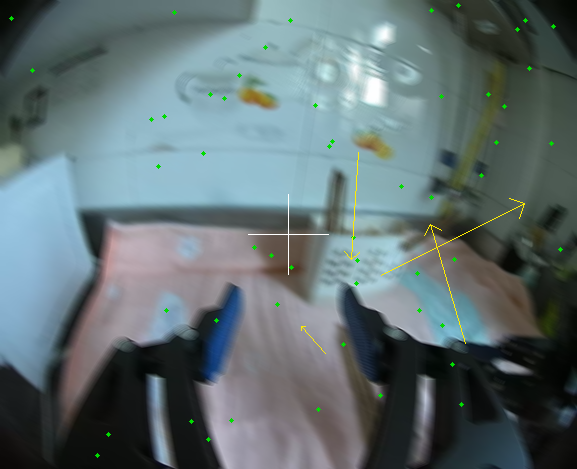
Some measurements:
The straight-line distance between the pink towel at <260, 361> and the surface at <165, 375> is 24.9 cm.
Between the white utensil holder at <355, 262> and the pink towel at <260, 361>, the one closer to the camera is the pink towel.
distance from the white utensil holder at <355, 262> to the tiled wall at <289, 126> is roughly 25.7 cm
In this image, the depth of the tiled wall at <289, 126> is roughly 36.2 cm.
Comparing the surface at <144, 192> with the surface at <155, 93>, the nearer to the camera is the surface at <155, 93>.
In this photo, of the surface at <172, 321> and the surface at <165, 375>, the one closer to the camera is the surface at <165, 375>.
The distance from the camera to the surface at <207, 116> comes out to 32.1 cm.
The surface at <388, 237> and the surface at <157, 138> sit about 42.6 cm from each other.
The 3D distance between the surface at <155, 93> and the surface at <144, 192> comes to 18.8 cm.
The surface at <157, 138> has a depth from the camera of 31.5 cm.
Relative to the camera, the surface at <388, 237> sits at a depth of 32.8 cm.
